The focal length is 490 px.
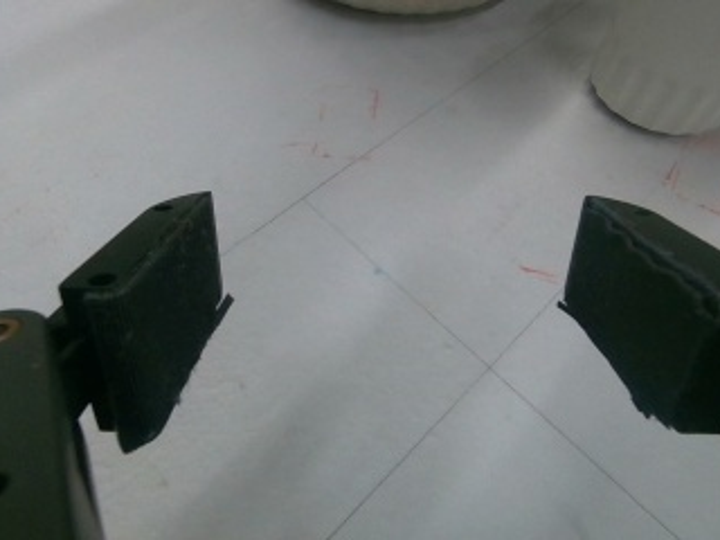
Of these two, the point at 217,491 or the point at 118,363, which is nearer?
the point at 118,363

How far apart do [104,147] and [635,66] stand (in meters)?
0.216

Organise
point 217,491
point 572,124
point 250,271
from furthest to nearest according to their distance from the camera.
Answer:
1. point 572,124
2. point 250,271
3. point 217,491

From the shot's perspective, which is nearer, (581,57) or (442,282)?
(442,282)

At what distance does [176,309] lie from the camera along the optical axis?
0.293 feet

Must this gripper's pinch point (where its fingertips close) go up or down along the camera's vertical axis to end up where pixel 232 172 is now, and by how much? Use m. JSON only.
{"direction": "up", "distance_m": 0.034}

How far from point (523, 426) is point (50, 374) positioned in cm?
12.8

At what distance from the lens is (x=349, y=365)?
156 millimetres

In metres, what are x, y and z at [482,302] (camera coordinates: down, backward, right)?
(0.011, -0.169, 0.042)

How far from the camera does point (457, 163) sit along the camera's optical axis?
0.201m

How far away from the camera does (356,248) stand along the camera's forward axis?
17.8 cm

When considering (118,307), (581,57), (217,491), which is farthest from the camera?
(581,57)

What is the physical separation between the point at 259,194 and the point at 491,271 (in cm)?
9.2

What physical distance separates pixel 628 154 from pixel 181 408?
20.0cm

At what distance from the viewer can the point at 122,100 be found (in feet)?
0.702

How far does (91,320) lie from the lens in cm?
7.2

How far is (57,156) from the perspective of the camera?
0.196 m

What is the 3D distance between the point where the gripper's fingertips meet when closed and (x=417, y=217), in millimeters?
82

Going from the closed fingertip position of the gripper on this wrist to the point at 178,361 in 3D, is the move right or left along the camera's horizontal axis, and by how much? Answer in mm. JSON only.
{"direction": "left", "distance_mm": 39}

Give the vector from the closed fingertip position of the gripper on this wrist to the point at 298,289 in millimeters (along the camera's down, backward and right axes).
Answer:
(11, -62, -27)

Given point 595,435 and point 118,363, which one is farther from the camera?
point 595,435

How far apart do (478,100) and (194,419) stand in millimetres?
175

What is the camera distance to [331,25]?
0.244 meters

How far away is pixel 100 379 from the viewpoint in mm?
77

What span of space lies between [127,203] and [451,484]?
0.495 feet

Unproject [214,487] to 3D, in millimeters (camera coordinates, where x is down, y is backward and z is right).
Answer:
(61, -136, -41)

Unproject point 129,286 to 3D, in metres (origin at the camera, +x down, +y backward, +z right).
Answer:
(0.003, -0.074, -0.035)
